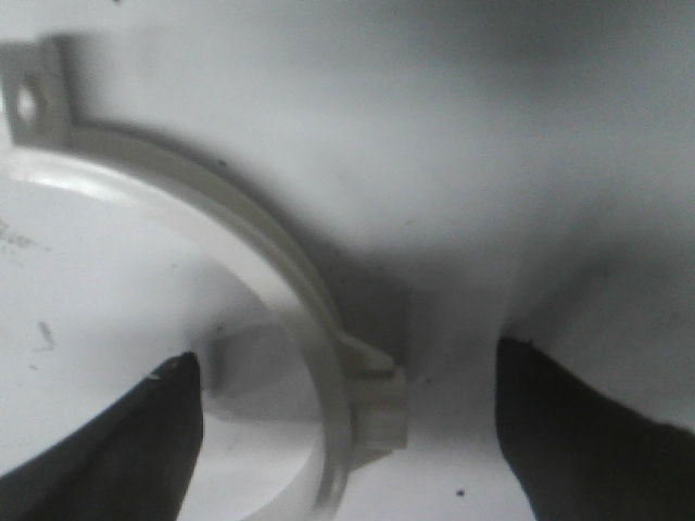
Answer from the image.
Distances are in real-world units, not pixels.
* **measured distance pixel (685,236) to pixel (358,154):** 7.2 centimetres
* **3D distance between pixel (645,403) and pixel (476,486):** 4.6 centimetres
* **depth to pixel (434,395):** 12.9 centimetres
